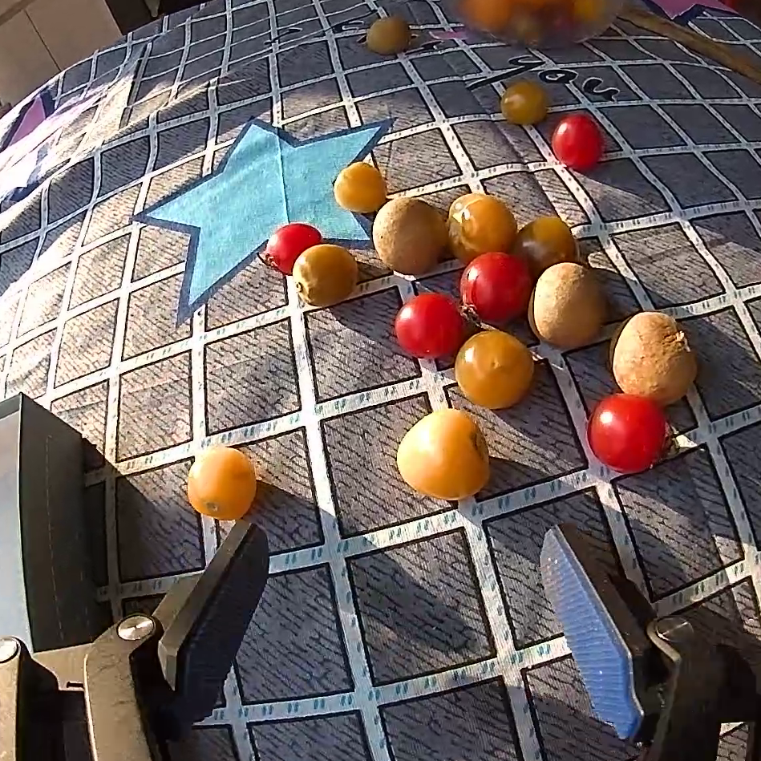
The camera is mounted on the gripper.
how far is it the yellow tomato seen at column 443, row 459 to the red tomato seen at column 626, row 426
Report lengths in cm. about 5.0 cm
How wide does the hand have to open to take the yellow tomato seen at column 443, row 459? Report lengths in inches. about 0.9 in
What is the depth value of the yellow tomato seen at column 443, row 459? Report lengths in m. about 0.124 m
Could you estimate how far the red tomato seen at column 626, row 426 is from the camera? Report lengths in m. about 0.121 m
